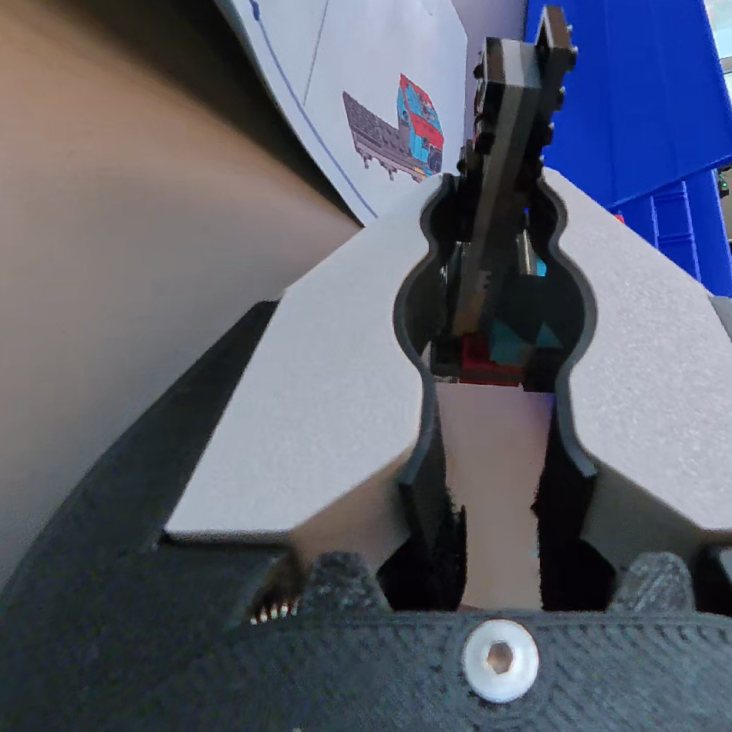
Guess how far the spot at pixel <53, 15> is from the lens.
a: 57.3cm
b: 31.3cm
c: 9.4cm
d: 17.1cm

c

Give me the depth of the spot at pixel <74, 511>.
a: 7.8cm
b: 15.7cm

a

Does the spot at pixel <593, 322> lie beyond 4.5cm of the camera?
a: Yes
b: No

a

